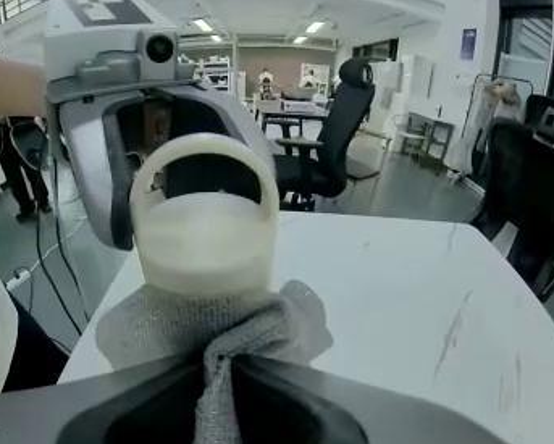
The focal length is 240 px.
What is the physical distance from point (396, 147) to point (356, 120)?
3.343 meters

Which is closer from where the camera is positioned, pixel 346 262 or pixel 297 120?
pixel 346 262

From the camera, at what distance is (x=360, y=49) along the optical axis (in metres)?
5.529

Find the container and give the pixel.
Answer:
(199, 230)

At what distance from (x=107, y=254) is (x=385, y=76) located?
5.177 metres

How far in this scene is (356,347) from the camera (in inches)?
10.04

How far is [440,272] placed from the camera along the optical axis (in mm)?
377

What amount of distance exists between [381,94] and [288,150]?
3631 mm

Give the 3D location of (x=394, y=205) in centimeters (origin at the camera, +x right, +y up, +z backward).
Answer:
(119.8, 16.7, -244.8)

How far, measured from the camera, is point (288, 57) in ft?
16.909

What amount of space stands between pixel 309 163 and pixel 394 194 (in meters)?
1.741

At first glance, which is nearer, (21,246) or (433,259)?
(433,259)

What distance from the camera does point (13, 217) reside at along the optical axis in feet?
4.768

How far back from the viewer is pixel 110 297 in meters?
0.247

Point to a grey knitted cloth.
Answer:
(215,343)

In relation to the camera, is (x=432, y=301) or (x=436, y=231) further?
(x=436, y=231)

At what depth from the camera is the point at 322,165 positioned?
1483 millimetres

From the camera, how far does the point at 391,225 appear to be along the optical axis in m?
0.481

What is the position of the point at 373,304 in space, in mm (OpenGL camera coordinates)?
(130, -106, -311)
